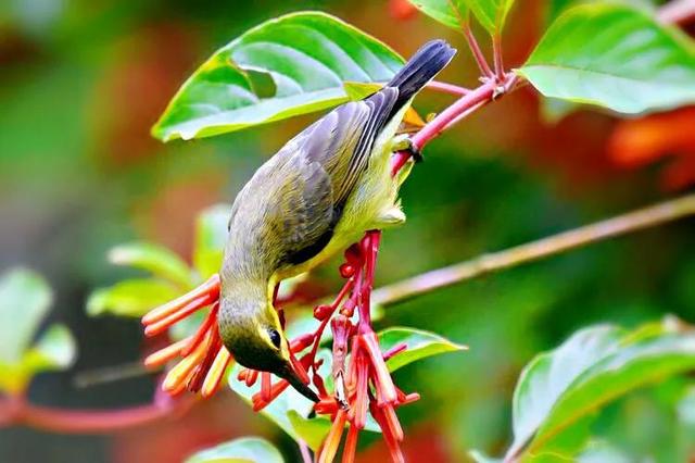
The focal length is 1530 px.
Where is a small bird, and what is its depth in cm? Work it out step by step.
Pixel: (313, 210)
Edge pixels: (225, 343), (433, 40)
Size in pixels = sqrt((433 - 225)^2 + (343 - 40)^2) = 368 px
Actual size ≈ 8.2 cm
Depth = focal length * actual size / size in pixels = 1530 * 8.2 / 368 = 34.1 cm
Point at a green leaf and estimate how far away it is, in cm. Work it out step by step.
Pixel: (276, 75)
Edge pixels: (152, 129), (376, 40)
Size in pixels = sqrt((376 - 152)^2 + (129 - 40)^2) = 241 px
Actual size ≈ 5.4 cm
Depth = focal length * actual size / size in pixels = 1530 * 5.4 / 241 = 34.3 cm
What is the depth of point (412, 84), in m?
0.338
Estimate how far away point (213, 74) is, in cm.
34.6
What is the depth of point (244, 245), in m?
0.336
